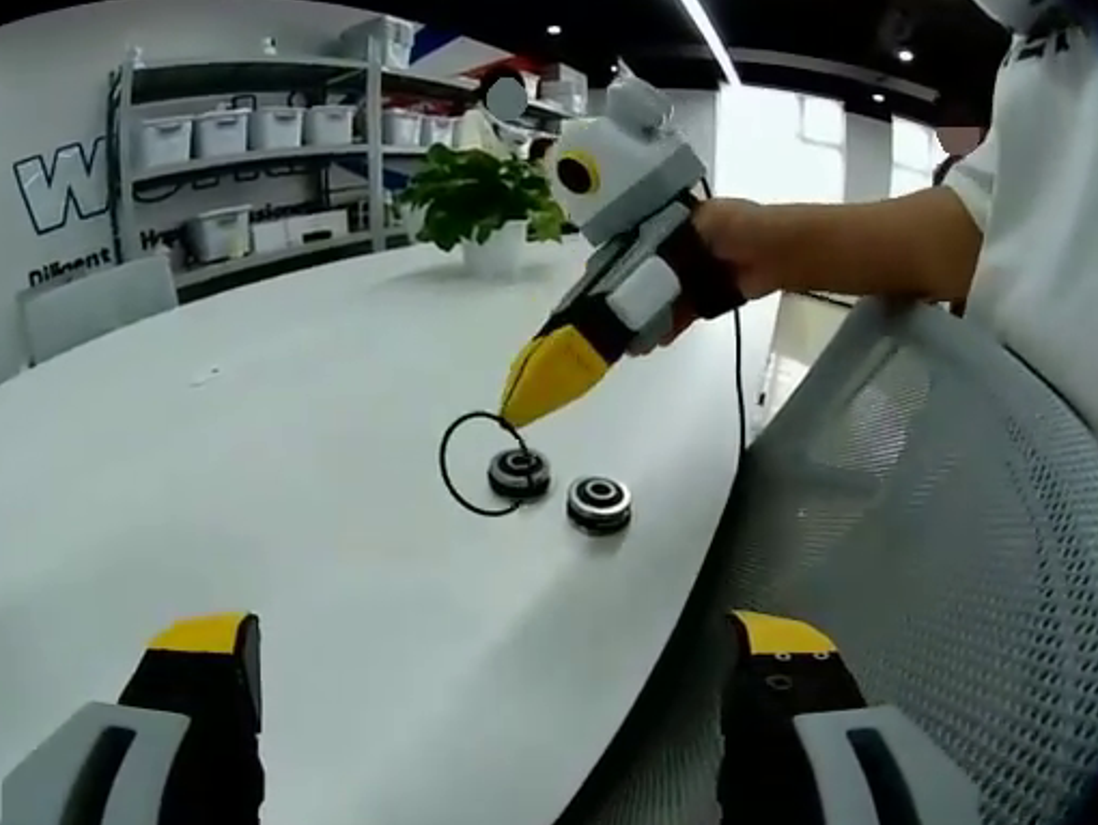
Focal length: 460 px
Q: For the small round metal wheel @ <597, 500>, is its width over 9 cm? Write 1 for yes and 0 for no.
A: 0
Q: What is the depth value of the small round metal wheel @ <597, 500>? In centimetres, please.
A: Looking through the camera, the small round metal wheel @ <597, 500> is about 28.2 cm away.
